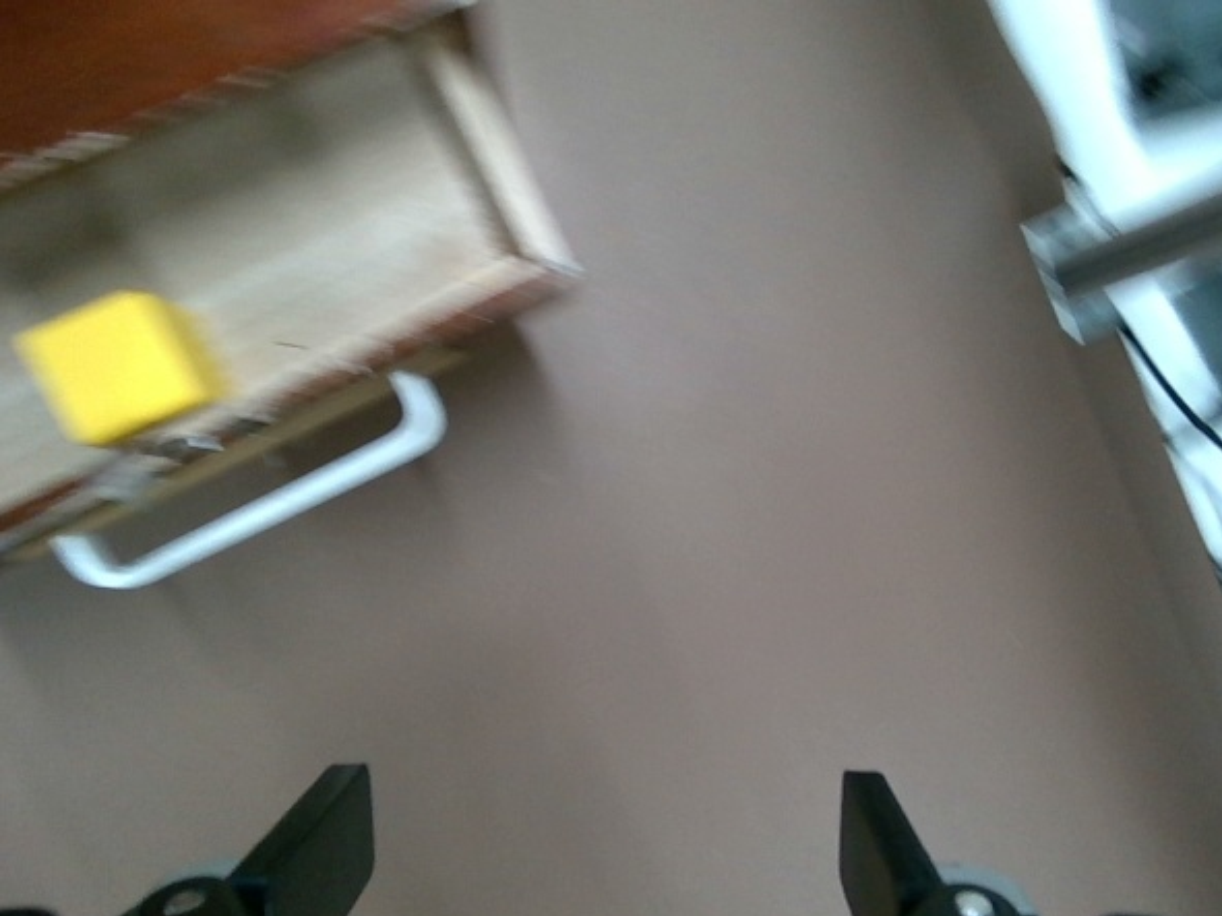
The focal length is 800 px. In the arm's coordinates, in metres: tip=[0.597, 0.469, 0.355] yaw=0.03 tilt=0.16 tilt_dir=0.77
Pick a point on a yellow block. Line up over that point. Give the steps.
Yellow block: pixel (120, 362)
Where the gripper would land: (578, 588)
Offset right in the image ≈ -0.191 m
Offset up in the image ≈ 0.118 m
Image right, in the arm's axes = (cos(yaw), sin(yaw)) = (cos(0.03), sin(0.03)) = (1.000, 0.030)
Image up, in the arm's axes = (-sin(yaw), cos(yaw)) = (-0.030, 1.000)
Move = offset right * image right + offset up * image up = -0.191 * (1.000, 0.030) + 0.118 * (-0.030, 1.000) = (-0.195, 0.112) m
Goal = tip + move = (0.597, 0.469) + (-0.195, 0.112) = (0.402, 0.581) m
Distance to move = sqrt((-0.195)^2 + 0.112^2) = 0.225 m
Lined up already (within 0.02 m)? 0.225 >= 0.02, so no
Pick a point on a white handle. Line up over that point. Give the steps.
White handle: pixel (420, 429)
Where the gripper would land: (578, 588)
Offset right in the image ≈ -0.074 m
Offset up in the image ≈ 0.092 m
Image right, in the arm's axes = (cos(yaw), sin(yaw)) = (cos(0.03), sin(0.03)) = (1.000, 0.030)
Image up, in the arm's axes = (-sin(yaw), cos(yaw)) = (-0.030, 1.000)
Move = offset right * image right + offset up * image up = -0.074 * (1.000, 0.030) + 0.092 * (-0.030, 1.000) = (-0.077, 0.090) m
Goal = tip + move = (0.597, 0.469) + (-0.077, 0.090) = (0.520, 0.559) m
Distance to move = sqrt((-0.077)^2 + 0.090^2) = 0.118 m
Lined up already (within 0.02 m)? 0.118 >= 0.02, so no
